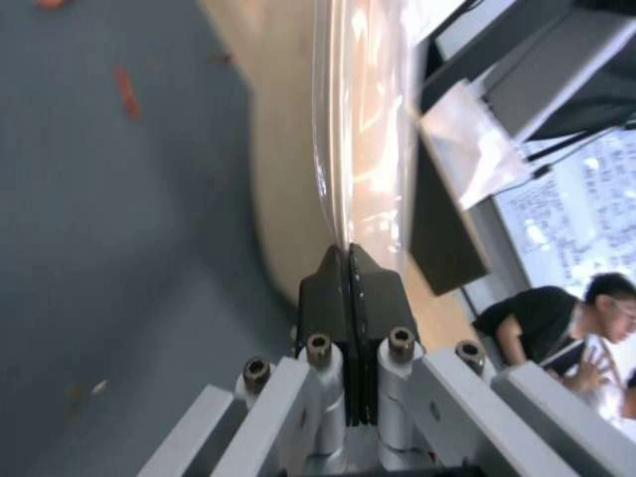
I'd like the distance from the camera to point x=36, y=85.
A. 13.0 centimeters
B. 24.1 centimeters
A. 13.0 centimeters
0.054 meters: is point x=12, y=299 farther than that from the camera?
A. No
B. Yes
B. Yes
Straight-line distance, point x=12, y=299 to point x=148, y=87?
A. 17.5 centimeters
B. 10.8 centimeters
B. 10.8 centimeters
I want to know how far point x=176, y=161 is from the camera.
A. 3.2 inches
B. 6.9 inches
B. 6.9 inches
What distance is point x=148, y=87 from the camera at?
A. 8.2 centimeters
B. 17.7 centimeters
B. 17.7 centimeters
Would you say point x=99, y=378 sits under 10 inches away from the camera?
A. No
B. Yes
B. Yes
